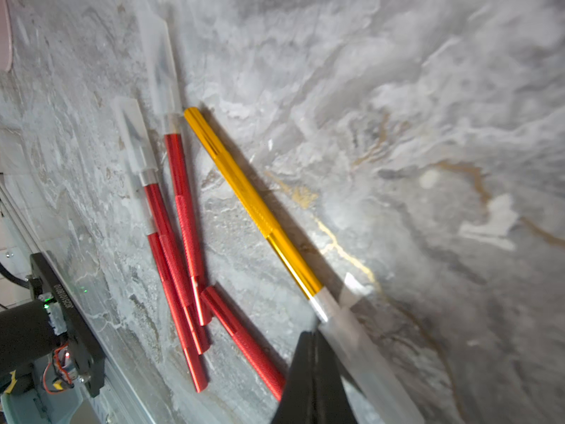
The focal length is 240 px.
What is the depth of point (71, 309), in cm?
26.8
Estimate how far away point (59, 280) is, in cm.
29.1
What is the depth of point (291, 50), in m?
0.083
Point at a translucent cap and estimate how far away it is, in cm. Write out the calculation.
Position in the image: (155, 36)
Opposite edges: (146, 65), (173, 60)
Size in the image = √((173 − 146)² + (65 − 60)²) = 27 px
True size ≈ 1.3 cm
Distance from the camera = focal length × true size ÷ size in the image = 240 × 1.3 ÷ 27 = 11.6 cm
